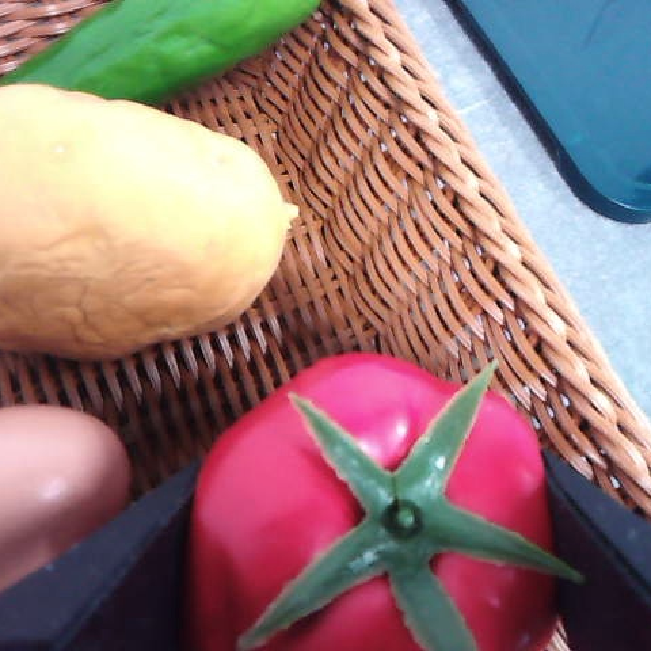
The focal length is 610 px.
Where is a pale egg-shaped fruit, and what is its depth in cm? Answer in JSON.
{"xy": [106, 229], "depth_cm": 13.4}
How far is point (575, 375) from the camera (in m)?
0.139
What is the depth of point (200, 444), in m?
0.175
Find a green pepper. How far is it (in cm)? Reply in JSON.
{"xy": [141, 50], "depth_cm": 17.1}
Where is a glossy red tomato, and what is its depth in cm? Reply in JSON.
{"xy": [274, 505], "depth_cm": 10.2}
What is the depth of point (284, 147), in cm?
21.4
